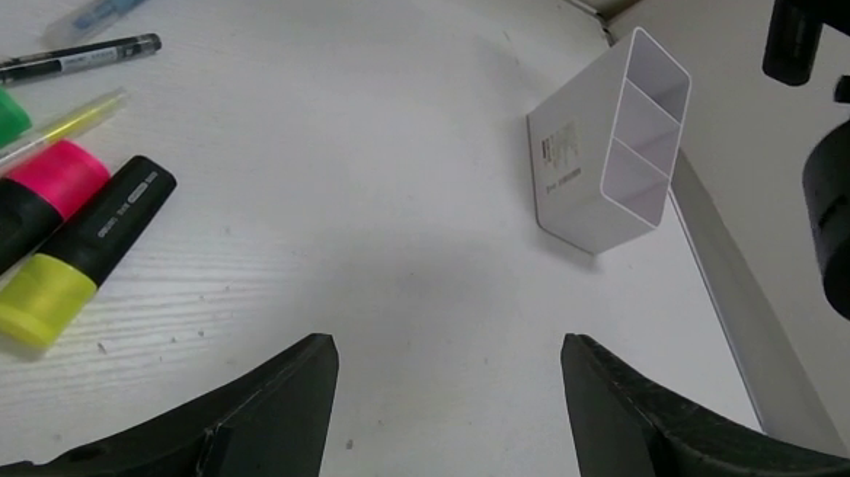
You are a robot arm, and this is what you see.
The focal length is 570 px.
Compared with the jaws, the blue-capped highlighter is off to the left.
Distance from the fingertips to the pale yellow pen at (x=92, y=114): 9.5 in.
I need to move sideways to line up with the black pen at (x=124, y=45), and the move is 7.0 in left.
Along where the gripper points, the separation between its tips and the blue-capped highlighter is 8.3 in.
The along-axis distance from the fingertips to the black pen at (x=124, y=45) works out to 8.1 in.
